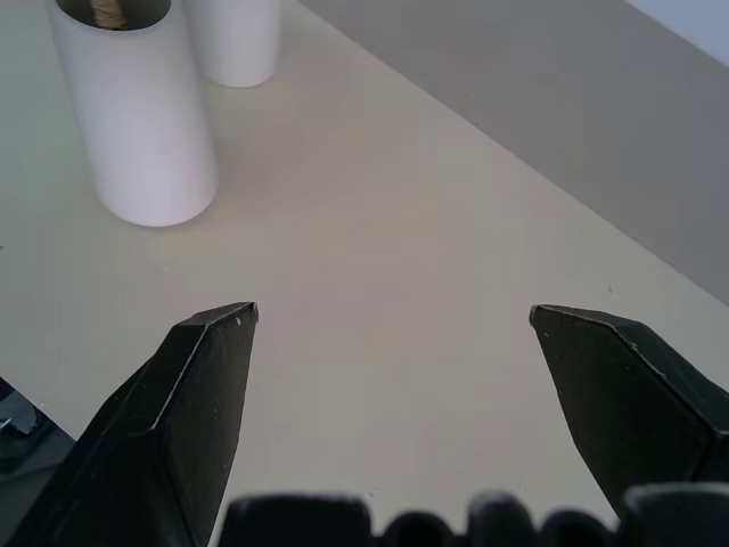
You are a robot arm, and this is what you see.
The depth of point (262, 62) exceeds that of point (96, 144) by 124 millimetres.
The depth of point (521, 165) exceeds that of point (621, 488) by 378 millimetres.
The depth of point (226, 203) exceeds that of point (567, 381) by 251 millimetres.
The camera is separated from point (701, 471) by 61 millimetres.
The distance from point (96, 144) to point (701, 471) is 304 millimetres.
